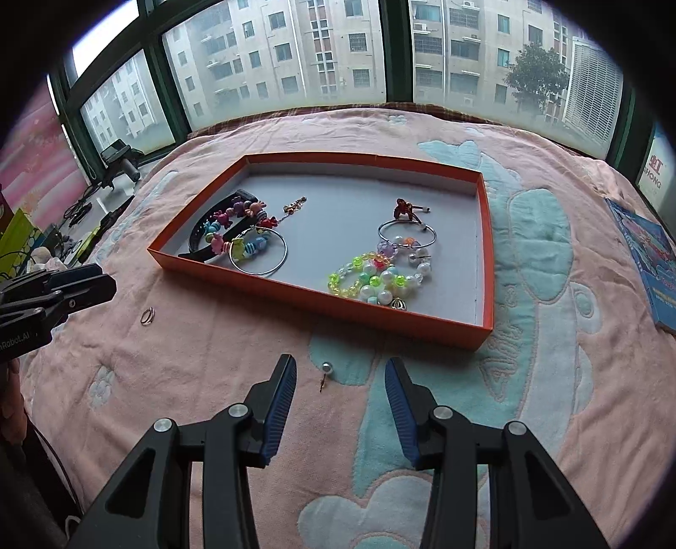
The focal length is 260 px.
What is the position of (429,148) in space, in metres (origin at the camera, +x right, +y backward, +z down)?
(0.133, -0.328, -0.213)

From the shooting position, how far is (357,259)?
0.195 m

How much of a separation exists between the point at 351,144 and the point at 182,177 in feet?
1.008

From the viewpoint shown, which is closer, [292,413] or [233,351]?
[292,413]

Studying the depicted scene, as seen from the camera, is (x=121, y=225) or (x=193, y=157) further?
(x=193, y=157)

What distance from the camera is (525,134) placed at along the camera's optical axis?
13.80 inches

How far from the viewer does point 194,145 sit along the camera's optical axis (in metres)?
0.490

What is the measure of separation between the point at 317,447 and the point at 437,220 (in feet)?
0.682

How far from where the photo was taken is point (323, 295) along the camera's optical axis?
149 millimetres

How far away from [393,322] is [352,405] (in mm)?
53

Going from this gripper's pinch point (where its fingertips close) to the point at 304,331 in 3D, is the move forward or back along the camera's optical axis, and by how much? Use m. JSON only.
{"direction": "forward", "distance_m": 0.042}

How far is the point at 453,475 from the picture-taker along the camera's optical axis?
5.0cm

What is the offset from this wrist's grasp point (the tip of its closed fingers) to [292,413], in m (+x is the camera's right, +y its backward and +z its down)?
(-0.028, -0.009, 0.034)

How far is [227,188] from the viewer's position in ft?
0.972

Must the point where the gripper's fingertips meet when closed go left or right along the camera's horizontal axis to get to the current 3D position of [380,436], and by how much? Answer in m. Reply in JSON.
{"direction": "right", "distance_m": 0.021}

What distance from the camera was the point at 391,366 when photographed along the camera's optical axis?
0.362 feet

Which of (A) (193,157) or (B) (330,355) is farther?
(A) (193,157)

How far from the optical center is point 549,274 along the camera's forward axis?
0.174m

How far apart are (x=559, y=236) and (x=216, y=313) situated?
0.338m

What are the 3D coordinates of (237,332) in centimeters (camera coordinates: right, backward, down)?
(-7.3, -17.5, 2.9)

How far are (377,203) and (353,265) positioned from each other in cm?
8.8

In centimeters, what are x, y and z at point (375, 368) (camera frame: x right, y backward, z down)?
(2.2, -15.0, 4.6)

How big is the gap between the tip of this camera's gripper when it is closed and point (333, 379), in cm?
2.5

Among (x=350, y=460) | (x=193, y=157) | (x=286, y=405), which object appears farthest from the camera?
(x=193, y=157)

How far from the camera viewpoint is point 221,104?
0.506 m

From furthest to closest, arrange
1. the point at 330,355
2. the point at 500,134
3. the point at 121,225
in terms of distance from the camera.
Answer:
the point at 500,134
the point at 121,225
the point at 330,355

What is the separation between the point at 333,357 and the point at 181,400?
11.2cm
